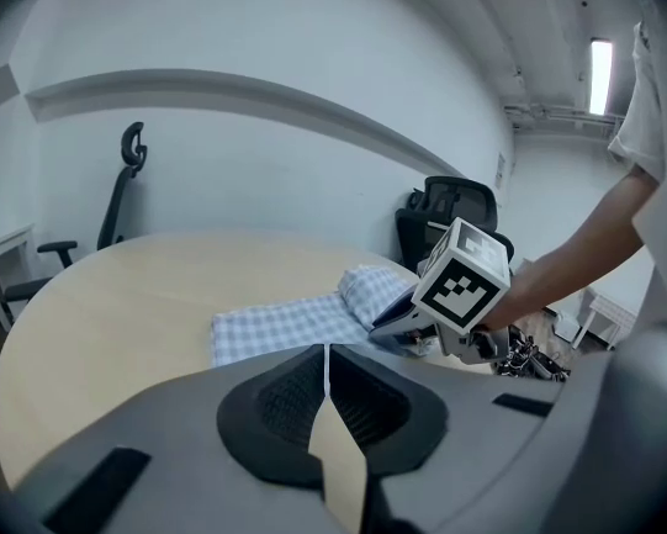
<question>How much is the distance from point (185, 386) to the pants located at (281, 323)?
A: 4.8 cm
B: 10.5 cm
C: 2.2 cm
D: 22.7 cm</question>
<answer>D</answer>
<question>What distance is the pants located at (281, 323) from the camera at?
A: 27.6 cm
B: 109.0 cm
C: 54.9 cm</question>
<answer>A</answer>
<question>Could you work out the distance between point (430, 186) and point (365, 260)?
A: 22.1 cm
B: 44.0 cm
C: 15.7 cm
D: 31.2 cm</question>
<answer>B</answer>
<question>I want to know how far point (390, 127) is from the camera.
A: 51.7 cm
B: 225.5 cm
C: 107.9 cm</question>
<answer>C</answer>
